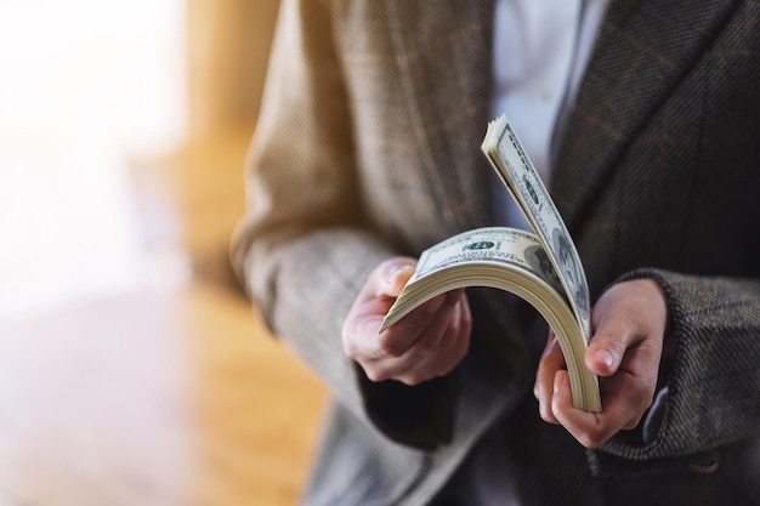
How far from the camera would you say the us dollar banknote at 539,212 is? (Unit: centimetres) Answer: About 74.5 centimetres.
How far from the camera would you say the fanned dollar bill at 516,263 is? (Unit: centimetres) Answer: About 75.6 centimetres.
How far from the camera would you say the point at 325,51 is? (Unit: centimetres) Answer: About 100.8 centimetres.
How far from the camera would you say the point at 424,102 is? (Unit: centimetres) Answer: About 95.4 centimetres.
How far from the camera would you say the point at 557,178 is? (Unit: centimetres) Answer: About 92.6 centimetres.
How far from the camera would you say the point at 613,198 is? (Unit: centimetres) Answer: About 91.1 centimetres.
